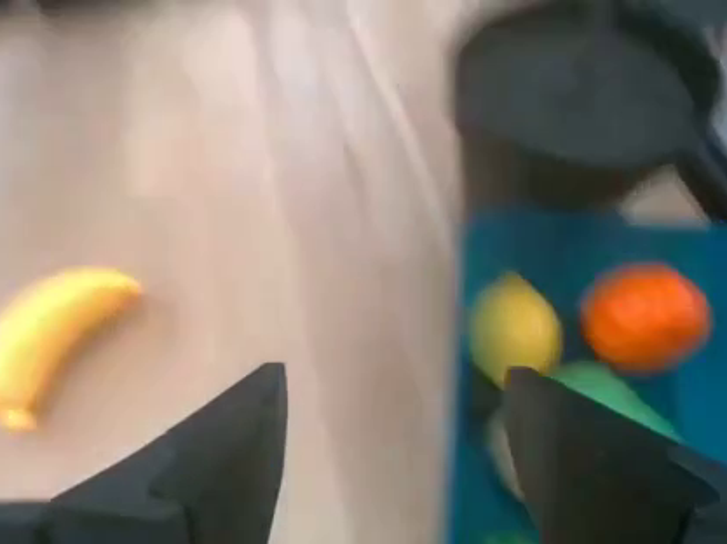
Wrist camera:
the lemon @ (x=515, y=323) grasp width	4.5 cm.
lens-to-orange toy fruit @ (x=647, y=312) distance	24.9 cm.
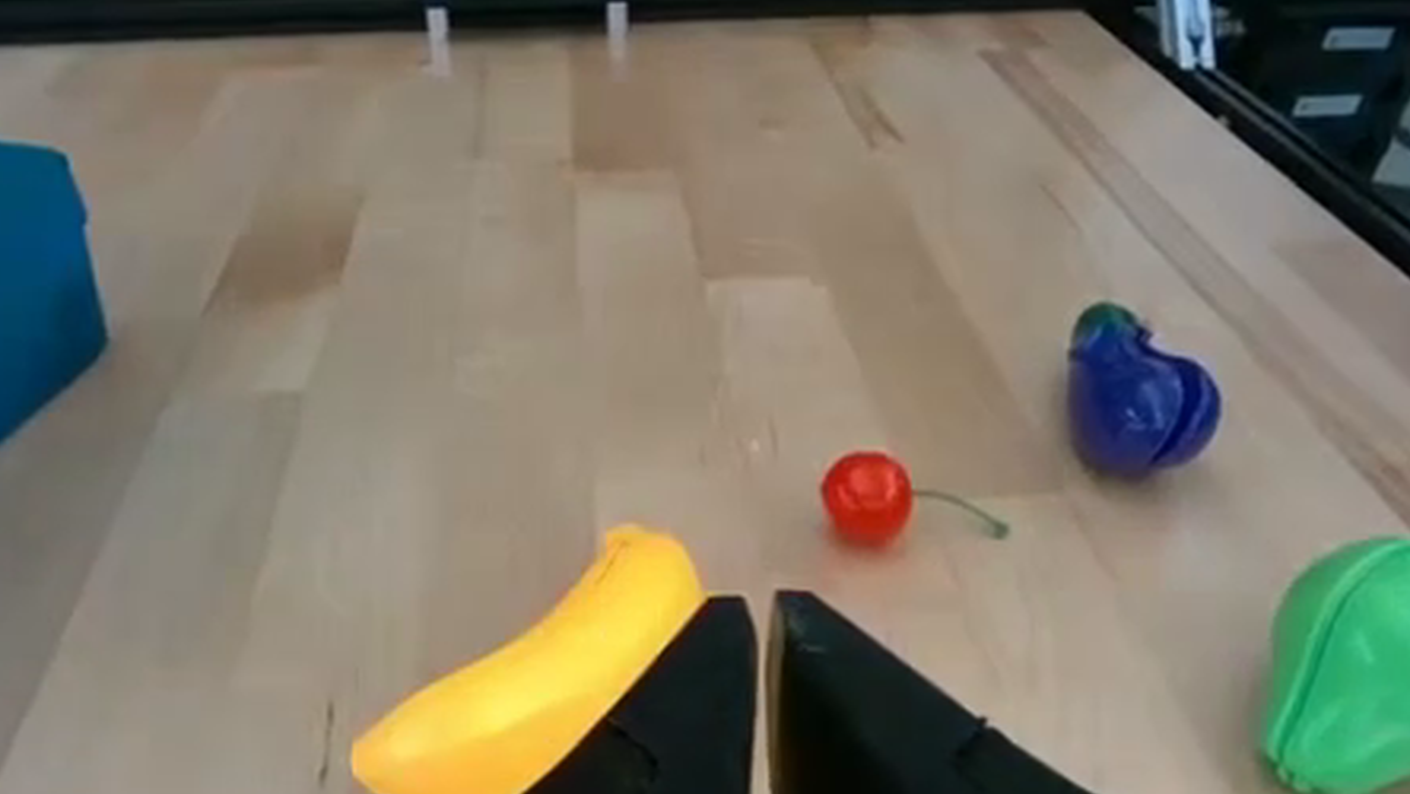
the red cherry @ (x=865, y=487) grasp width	2.4 cm.
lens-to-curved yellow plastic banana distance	21.2 cm.
